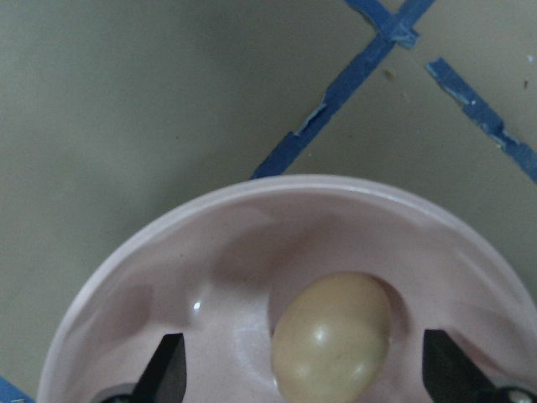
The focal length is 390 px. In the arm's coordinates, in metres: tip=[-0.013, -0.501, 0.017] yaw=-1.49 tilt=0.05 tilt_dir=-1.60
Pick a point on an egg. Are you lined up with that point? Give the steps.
Egg: pixel (331, 337)
Where the gripper would land: (300, 342)
Offset right in the image ≈ 0.011 m
Offset up in the image ≈ 0.007 m
Image right, in the arm's axes = (cos(yaw), sin(yaw)) = (cos(-1.49), sin(-1.49)) = (0.081, -0.997)
Image up, in the arm's axes = (-sin(yaw), cos(yaw)) = (0.997, 0.081)
Move = offset right × image right + offset up × image up = 0.011 × (0.081, -0.997) + 0.007 × (0.997, 0.081) = (0.008, -0.010) m
New position = tip + move = (-0.013, -0.501) + (0.008, -0.010) = (-0.005, -0.511) m
Distance to move = √(0.008² + (-0.010)²) = 0.013 m
Lined up (within 0.02 m)? 0.013 < 0.02, so yes
